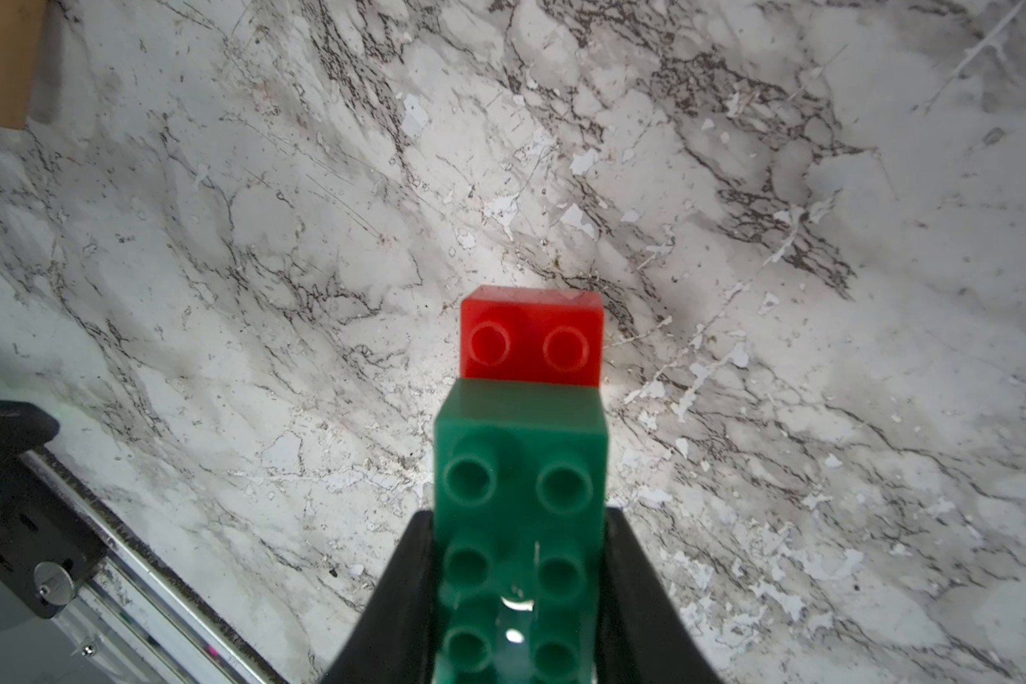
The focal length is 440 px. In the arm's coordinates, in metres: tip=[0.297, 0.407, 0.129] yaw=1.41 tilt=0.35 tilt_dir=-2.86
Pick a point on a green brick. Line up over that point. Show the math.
Green brick: at (521, 436)
Going straight down, the gripper lands at: (506, 540)
Offset right in the picture ≈ 0.004 m
Offset up in the picture ≈ 0.029 m
Picture right, in the arm's axes = (cos(yaw), sin(yaw)) = (cos(1.41), sin(1.41)) = (0.160, 0.987)
Picture up, in the arm's axes = (-sin(yaw), cos(yaw)) = (-0.987, 0.160)
Move = offset right × picture right + offset up × picture up = 0.004 × (0.160, 0.987) + 0.029 × (-0.987, 0.160) = (-0.028, 0.009) m
New position = tip + move = (0.297, 0.407) + (-0.028, 0.009) = (0.269, 0.416) m
Distance to move = √((-0.028)² + 0.009²) = 0.029 m
Lined up to begin with (within 0.02 m)? 0.029 ≥ 0.02, so no
